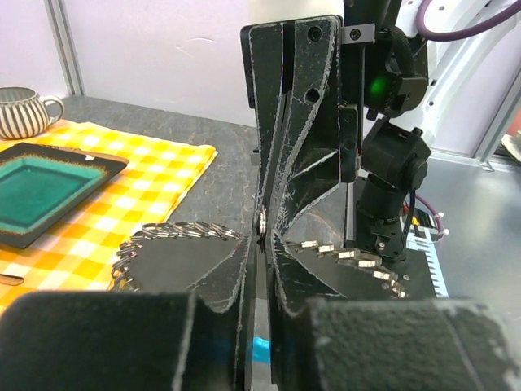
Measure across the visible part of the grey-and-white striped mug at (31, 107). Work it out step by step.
Physical size ≈ 9.1 cm
Edges: (31, 90), (31, 136)
Size in the image = 136 - 90 = 46 px
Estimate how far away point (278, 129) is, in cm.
17.2
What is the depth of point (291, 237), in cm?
45.6
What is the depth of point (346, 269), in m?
0.15
